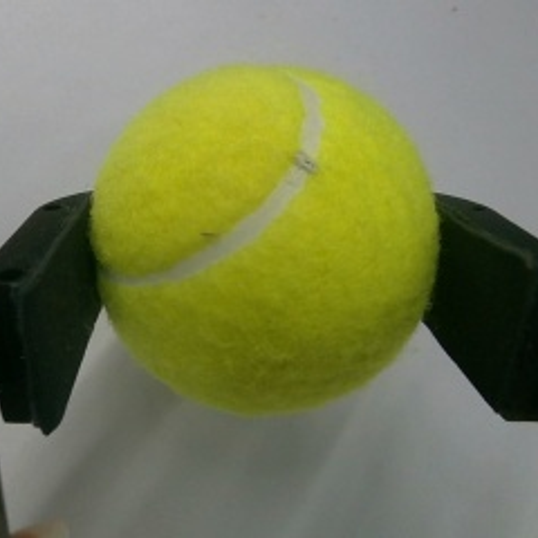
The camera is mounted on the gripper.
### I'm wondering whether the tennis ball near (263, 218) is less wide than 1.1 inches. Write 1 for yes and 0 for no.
0

